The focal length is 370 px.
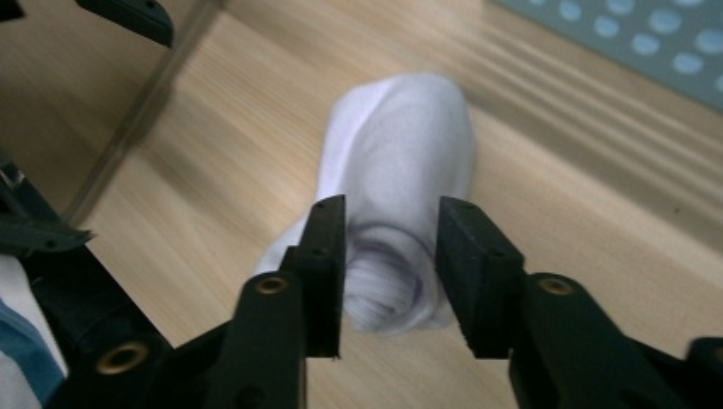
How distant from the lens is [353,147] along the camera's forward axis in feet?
0.530

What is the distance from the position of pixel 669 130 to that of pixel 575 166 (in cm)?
3.7

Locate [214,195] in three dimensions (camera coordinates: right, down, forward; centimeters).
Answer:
(-8.5, -0.5, 21.5)

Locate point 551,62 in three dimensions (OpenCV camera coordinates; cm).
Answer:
(8.6, -6.4, 16.6)

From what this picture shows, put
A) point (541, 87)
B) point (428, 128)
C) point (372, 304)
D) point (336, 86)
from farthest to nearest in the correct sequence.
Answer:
point (336, 86) → point (541, 87) → point (428, 128) → point (372, 304)

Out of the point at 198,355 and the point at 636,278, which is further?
the point at 636,278

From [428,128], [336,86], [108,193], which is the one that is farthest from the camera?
[108,193]

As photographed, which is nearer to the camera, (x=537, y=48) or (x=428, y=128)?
(x=428, y=128)

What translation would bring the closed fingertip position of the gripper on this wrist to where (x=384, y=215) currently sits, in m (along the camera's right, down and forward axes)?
(-0.001, -0.003, 0.012)

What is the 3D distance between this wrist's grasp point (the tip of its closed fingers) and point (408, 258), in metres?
0.014

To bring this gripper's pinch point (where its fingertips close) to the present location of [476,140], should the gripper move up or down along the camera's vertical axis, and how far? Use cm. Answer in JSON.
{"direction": "up", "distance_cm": 3.6}

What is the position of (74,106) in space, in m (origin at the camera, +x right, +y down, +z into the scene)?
(-0.203, -0.069, 0.260)

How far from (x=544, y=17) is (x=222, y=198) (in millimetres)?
185

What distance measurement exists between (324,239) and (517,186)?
0.380 feet

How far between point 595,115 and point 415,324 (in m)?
0.118

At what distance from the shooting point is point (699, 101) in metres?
0.145

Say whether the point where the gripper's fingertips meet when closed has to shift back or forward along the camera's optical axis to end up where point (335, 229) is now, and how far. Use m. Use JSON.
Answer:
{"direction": "back", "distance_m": 0.027}

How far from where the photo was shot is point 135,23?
16.2 centimetres

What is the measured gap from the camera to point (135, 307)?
0.769ft

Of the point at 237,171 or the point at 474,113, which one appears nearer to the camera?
the point at 474,113

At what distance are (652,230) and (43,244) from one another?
241mm

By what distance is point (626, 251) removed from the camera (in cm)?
14.9

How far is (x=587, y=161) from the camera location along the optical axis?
157mm

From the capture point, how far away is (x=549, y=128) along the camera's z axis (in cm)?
16.3

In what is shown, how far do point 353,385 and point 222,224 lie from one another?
112mm

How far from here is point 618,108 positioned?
15.6 cm

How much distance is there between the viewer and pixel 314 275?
0.073 metres
